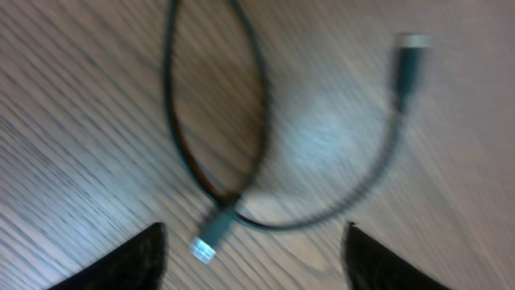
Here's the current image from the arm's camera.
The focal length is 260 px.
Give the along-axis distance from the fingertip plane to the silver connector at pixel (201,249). ~50 millimeters.
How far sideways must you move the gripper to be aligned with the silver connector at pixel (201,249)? Left: 36 millimeters.
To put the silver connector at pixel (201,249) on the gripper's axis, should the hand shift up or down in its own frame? Down.
